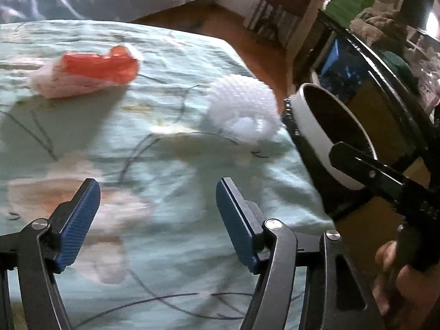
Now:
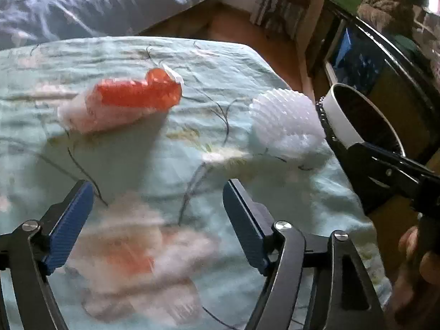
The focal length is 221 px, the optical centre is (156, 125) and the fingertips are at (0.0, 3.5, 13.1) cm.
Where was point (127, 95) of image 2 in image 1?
[88, 66]
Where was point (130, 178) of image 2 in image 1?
[80, 139]
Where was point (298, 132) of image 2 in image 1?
[251, 116]
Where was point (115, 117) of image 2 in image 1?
[76, 86]
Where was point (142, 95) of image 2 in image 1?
[102, 67]
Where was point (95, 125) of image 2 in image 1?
[56, 90]
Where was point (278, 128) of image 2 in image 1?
[229, 110]
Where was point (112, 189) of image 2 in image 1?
[62, 147]
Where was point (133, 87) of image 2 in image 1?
[94, 60]
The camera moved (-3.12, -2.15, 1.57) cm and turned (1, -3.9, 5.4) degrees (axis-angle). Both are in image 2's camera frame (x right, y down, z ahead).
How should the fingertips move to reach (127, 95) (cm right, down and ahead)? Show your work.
In image 1: (88, 66)
Lens distortion: too large to triangulate
Depth ≈ 19.2 cm
Right of the camera = (x - centre x) * depth / focal length = (127 - 156) * 19.2 / 221 = -2.5 cm
Down from the camera = (y - centre y) * depth / focal length = (95 - 125) * 19.2 / 221 = -2.6 cm
From the fingertips = (right, down, depth) - fingertips = (-2.5, -2.6, 19.2) - (0.0, 3.5, 13.1) = (-2.5, -6.1, 6.1) cm
Between the fingers? no
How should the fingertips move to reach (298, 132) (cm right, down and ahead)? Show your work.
In image 1: (251, 116)
Lens distortion: too large to triangulate
Depth ≈ 17.4 cm
Right of the camera ≈ 13.2 cm
Down from the camera ≈ 0.7 cm
From the fingertips = (right, down, depth) - fingertips = (13.2, 0.7, 17.4) - (0.0, 3.5, 13.1) = (13.2, -2.8, 4.3) cm
Between the fingers? no
